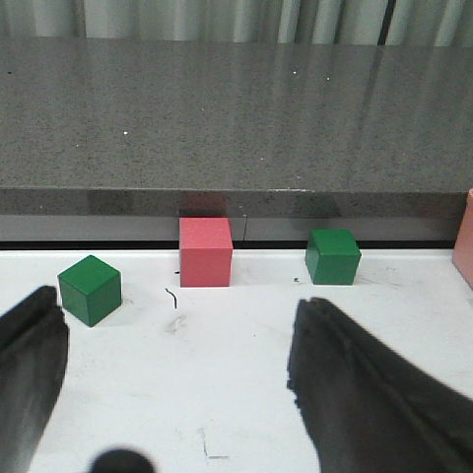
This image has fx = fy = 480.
The pink cube near column 204, row 236 — how wide is it in reality?
0.059 m
Find the depth of the pink cube near column 204, row 236.
0.558 m
